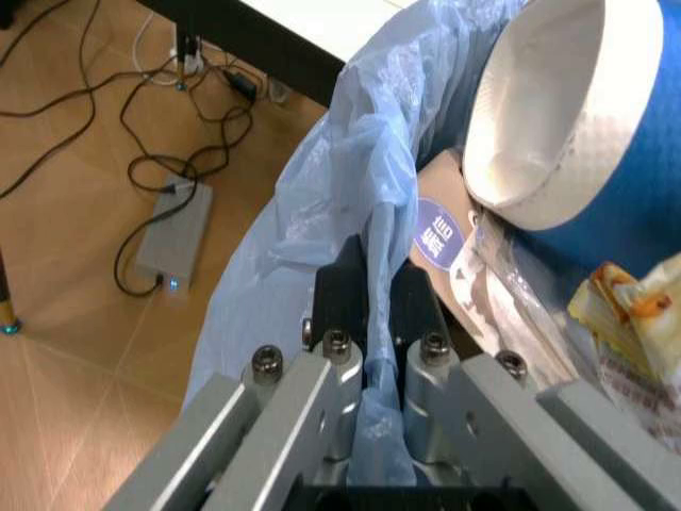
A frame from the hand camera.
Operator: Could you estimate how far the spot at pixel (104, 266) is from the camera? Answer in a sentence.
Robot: The spot at pixel (104, 266) sits 0.884 metres from the camera.
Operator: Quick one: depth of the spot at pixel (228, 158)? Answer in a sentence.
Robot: The depth of the spot at pixel (228, 158) is 1.166 metres.
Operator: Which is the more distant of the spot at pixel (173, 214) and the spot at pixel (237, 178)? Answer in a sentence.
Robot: Between the spot at pixel (237, 178) and the spot at pixel (173, 214), the one that lies farther from the camera is the spot at pixel (237, 178).
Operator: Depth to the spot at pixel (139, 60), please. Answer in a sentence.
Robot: Relative to the camera, the spot at pixel (139, 60) sits at a depth of 1.211 metres.
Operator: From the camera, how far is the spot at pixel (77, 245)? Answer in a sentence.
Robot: Relative to the camera, the spot at pixel (77, 245) sits at a depth of 0.882 metres.
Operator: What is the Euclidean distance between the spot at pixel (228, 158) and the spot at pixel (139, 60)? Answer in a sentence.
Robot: The vector from the spot at pixel (228, 158) to the spot at pixel (139, 60) has a length of 0.427 metres.
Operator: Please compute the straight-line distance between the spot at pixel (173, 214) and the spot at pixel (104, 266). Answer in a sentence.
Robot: The distance from the spot at pixel (173, 214) to the spot at pixel (104, 266) is 0.195 metres.
